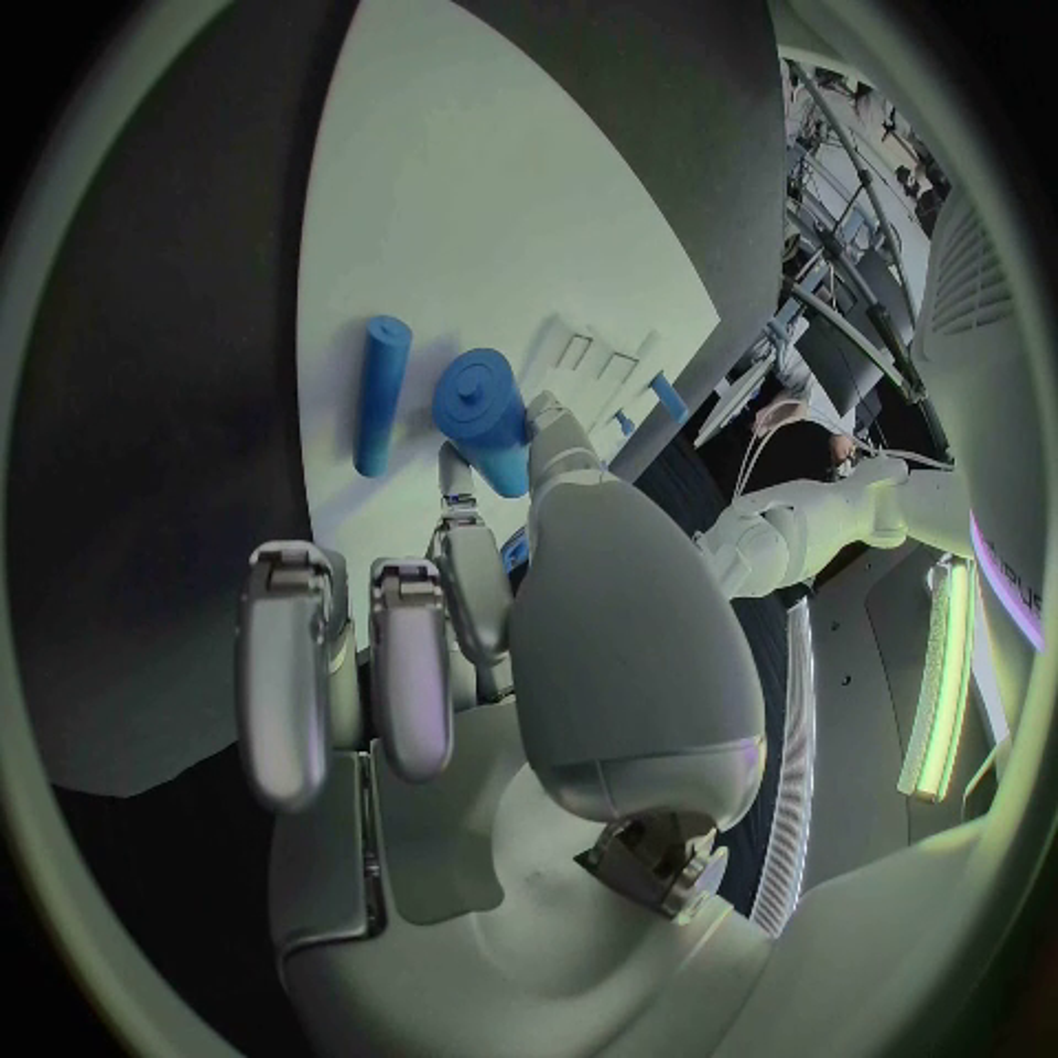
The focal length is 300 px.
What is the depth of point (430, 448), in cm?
15.0
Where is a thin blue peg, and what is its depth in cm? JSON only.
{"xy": [380, 395], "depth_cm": 8.6}
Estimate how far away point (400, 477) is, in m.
0.148
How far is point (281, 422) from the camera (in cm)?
8.3
